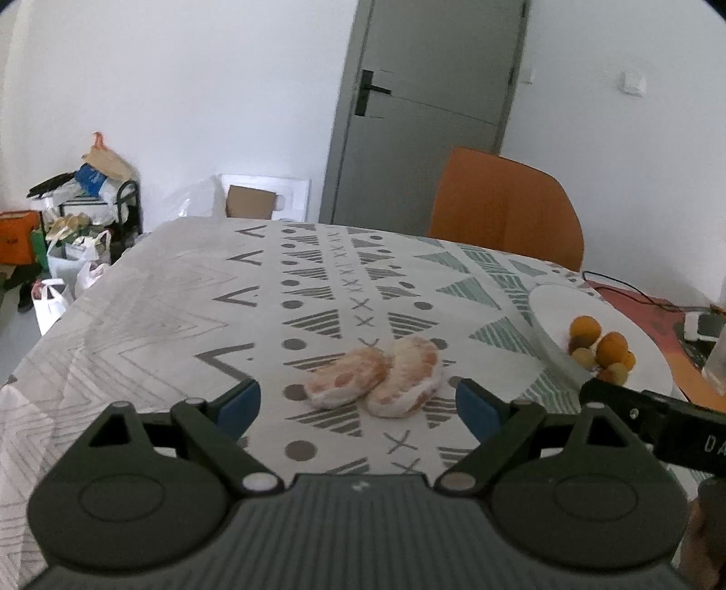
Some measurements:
(1) Who is nearer to the camera, the grey door near (431, 105) or the point at (377, 287)?
Solution: The point at (377, 287)
(2) How far away from the viewer does the point at (305, 421) sit? A rough figure will do.
Solution: 20 centimeters
(3) Please identify which of the point at (248, 262) and the point at (181, 351) is nearest the camera.
Solution: The point at (181, 351)
(4) In this picture, how far from the camera is the point at (299, 135)? A rough figure will do.
Solution: 146 centimeters
